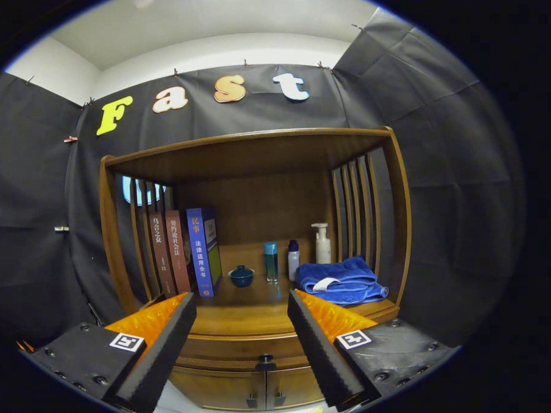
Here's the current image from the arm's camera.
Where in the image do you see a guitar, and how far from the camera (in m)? I can't spot any guitar.
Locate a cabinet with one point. (254, 246)
